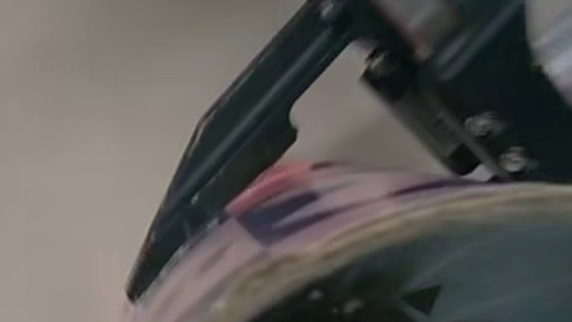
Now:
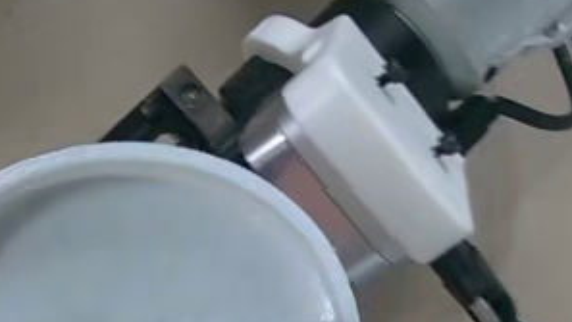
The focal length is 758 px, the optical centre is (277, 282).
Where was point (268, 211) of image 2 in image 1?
moved
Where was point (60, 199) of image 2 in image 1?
moved
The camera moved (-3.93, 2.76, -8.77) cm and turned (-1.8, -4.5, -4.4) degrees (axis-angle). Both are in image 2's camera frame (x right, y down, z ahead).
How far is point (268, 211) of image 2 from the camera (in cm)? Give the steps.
Match in image 1: it moved, so can't triangulate
Depth by eye ≈ 9.8 cm
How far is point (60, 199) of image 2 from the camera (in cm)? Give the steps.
Match in image 1: it moved, so can't triangulate
Depth by eye ≈ 9.4 cm
